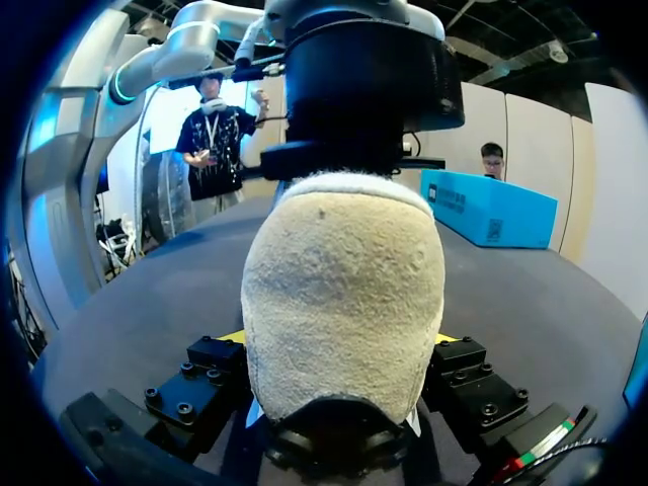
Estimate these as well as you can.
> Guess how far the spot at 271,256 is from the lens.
6.1 cm
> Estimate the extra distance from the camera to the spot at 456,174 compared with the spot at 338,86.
38.1 cm
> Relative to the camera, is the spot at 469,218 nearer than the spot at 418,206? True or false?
false
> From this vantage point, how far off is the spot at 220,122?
102.8 cm
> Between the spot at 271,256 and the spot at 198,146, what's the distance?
145.2 cm
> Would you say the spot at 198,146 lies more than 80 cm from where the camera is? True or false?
true
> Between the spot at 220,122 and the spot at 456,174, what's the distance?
134.8 cm
